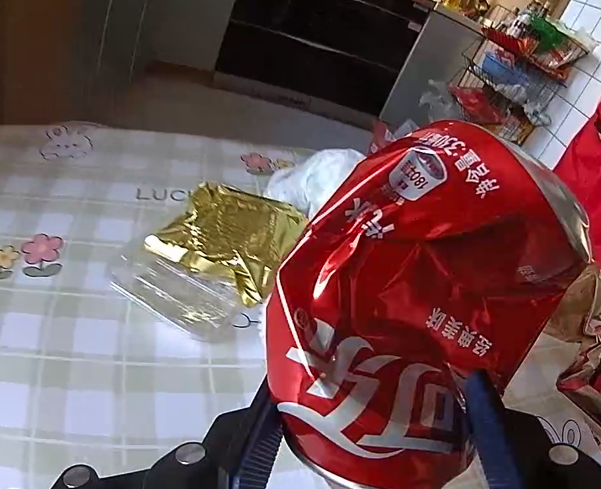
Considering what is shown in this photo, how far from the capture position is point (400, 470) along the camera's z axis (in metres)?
0.08

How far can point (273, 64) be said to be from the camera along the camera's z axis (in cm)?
191.3

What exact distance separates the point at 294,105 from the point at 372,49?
49.2 centimetres

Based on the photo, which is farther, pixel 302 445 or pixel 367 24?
pixel 367 24

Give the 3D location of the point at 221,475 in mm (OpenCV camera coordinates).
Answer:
(-18, 46, 73)

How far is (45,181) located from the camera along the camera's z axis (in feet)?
1.26

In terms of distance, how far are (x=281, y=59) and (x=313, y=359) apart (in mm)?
2048

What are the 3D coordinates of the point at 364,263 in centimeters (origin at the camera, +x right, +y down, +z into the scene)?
(1.5, 0.4, 9.4)

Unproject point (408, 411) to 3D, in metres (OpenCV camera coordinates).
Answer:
(0.024, 0.038, 0.085)

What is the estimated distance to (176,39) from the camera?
1.79 m

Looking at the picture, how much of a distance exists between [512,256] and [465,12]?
2.18 meters

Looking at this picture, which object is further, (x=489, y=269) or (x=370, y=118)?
(x=370, y=118)

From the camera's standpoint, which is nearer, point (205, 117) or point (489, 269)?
point (489, 269)

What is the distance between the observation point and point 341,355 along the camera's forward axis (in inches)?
3.48

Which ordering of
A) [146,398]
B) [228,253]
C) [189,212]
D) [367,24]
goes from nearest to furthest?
[146,398] → [228,253] → [189,212] → [367,24]

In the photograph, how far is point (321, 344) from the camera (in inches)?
3.48

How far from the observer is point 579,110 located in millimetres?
1218

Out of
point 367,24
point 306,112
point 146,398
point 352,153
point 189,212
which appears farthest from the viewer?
point 306,112

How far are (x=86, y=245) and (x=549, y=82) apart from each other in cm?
169.2

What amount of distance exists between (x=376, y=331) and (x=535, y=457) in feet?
0.16

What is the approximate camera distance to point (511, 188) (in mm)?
92

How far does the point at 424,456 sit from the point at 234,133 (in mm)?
1674

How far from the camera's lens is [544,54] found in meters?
1.27
